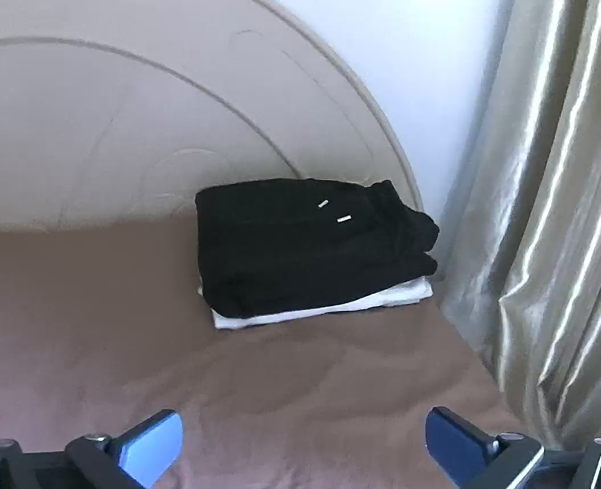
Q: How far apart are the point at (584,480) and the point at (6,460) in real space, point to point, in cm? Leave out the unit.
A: 12.1
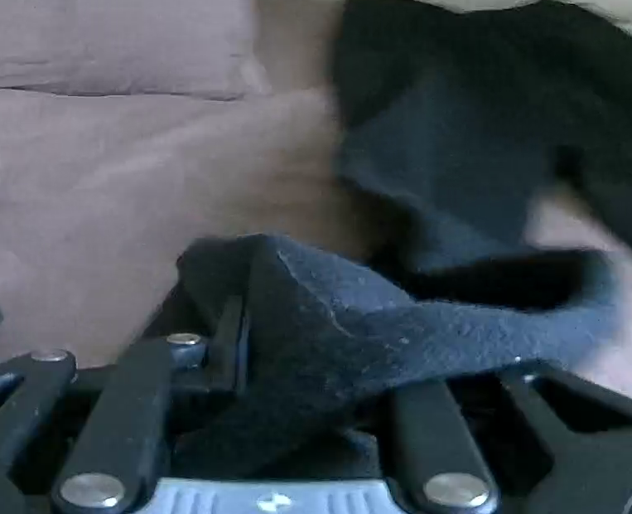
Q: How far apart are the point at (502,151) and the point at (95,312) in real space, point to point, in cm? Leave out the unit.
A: 33.9
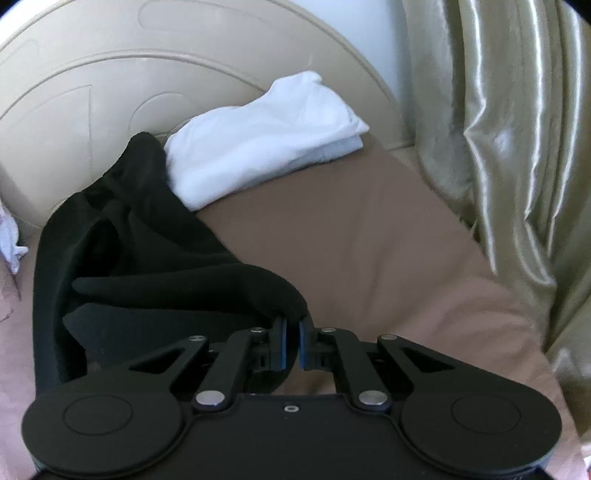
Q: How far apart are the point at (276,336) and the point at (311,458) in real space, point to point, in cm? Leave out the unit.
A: 6.5
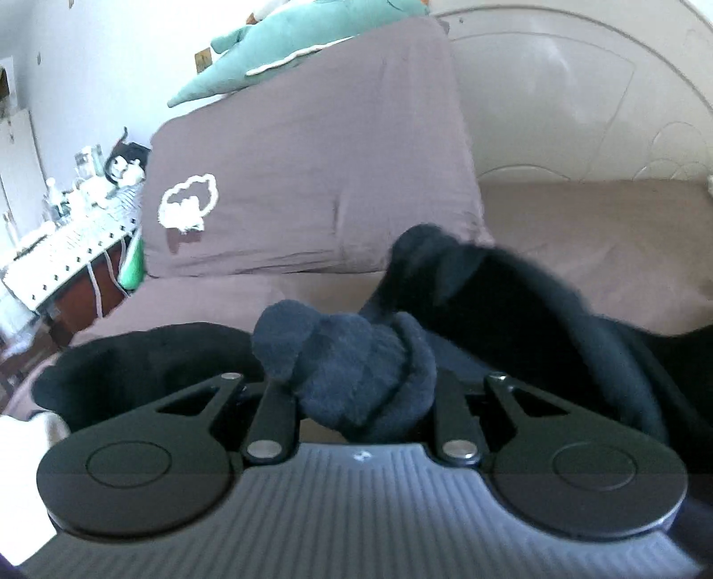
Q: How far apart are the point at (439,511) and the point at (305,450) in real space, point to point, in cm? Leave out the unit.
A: 3.1
